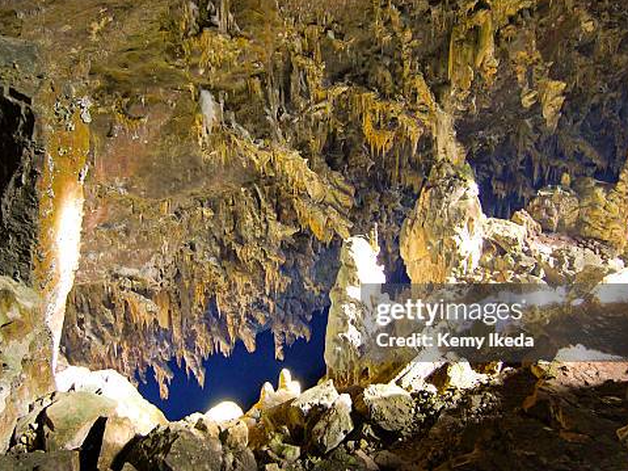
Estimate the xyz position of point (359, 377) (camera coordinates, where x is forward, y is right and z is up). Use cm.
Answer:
(734, 69, -216)

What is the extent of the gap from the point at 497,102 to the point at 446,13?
4512mm

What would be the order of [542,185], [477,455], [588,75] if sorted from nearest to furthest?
[477,455] → [588,75] → [542,185]

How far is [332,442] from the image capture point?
156 inches

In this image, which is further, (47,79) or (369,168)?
(369,168)

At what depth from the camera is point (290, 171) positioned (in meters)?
7.81

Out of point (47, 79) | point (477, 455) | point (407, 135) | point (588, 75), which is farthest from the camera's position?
point (588, 75)

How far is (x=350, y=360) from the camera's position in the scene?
770cm

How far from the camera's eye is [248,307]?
11.2m

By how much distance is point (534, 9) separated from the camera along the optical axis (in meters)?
7.48

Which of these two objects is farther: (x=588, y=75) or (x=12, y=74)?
(x=588, y=75)

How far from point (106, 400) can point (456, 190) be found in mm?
7187

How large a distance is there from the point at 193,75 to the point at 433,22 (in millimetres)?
3348

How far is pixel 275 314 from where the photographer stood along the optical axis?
1272 cm

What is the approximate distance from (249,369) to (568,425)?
403 inches

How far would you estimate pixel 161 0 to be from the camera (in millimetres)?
4292

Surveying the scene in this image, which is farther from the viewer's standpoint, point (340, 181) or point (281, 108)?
point (340, 181)

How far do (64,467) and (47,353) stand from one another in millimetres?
1233

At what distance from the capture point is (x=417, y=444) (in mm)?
3860

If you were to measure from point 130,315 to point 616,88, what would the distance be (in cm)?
1173

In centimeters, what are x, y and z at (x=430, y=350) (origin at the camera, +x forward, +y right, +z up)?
(574, 138, -137)

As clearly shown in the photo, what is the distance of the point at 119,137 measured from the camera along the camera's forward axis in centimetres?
623

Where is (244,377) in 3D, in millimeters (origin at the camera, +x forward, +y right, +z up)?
(12777, -1880, -3810)
